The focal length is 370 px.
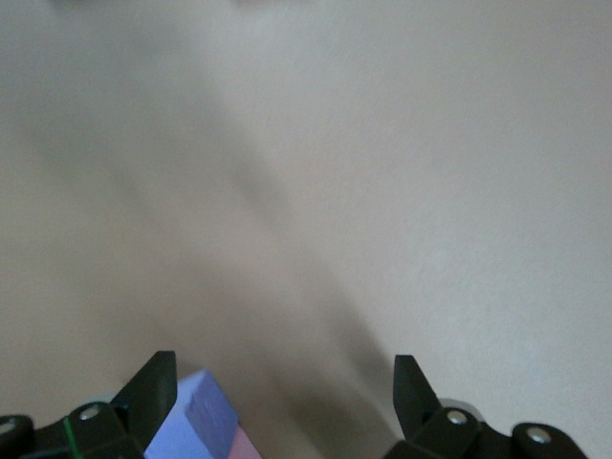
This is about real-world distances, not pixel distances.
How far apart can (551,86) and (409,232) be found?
6.23 inches

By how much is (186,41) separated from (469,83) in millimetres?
223

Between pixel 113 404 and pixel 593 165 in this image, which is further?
pixel 593 165

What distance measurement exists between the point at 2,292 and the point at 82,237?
0.299ft

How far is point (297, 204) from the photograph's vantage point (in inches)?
12.09

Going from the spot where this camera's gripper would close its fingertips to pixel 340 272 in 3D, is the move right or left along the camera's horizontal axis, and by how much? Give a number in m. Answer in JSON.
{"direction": "right", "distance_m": 0.038}

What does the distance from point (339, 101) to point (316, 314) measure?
0.18 metres

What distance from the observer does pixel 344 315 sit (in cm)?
32.4

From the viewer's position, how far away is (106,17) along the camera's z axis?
0.28m

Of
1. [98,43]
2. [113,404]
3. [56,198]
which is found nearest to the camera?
[113,404]

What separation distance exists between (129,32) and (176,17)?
3.9 cm

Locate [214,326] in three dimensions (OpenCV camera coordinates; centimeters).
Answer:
(-8.3, 8.2, 32.7)

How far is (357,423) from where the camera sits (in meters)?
0.34

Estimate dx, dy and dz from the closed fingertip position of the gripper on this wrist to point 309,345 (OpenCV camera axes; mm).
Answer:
(11, 37, 165)

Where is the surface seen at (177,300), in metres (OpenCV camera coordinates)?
(-0.115, 0.059, 0.323)

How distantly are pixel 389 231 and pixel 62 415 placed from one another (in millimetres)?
345

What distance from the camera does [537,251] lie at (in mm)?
313

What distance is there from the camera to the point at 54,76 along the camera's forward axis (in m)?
0.29

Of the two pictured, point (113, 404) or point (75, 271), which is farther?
point (75, 271)

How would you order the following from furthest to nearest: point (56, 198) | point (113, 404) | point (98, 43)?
point (56, 198) → point (98, 43) → point (113, 404)

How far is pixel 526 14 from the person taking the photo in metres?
0.28

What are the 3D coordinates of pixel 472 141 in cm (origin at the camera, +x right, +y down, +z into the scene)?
(13.2, -7.5, 29.7)

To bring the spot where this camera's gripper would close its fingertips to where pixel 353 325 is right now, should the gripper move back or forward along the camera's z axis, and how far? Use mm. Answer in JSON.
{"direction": "forward", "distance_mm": 161}

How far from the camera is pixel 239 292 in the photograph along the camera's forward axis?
12.64 inches

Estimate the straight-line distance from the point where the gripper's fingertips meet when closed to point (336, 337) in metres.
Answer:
0.17

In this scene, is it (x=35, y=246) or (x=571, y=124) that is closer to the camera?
(x=571, y=124)

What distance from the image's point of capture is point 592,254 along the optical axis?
1.026 ft
